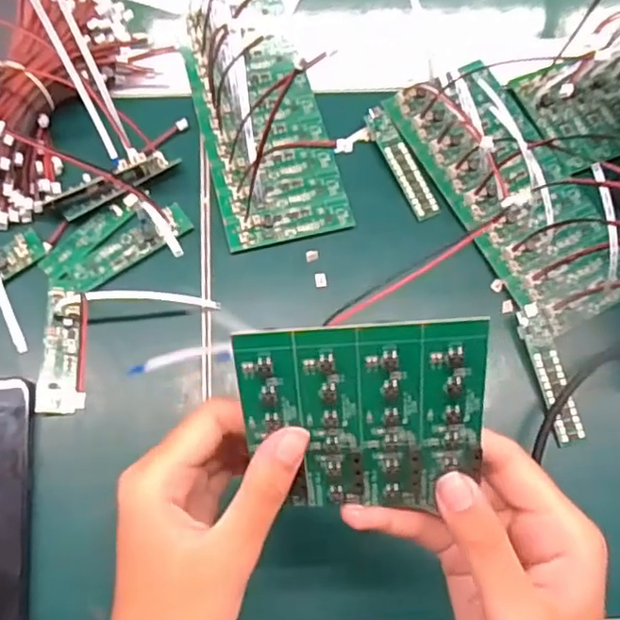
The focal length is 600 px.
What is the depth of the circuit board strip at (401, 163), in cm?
41.1
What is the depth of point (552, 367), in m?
0.363
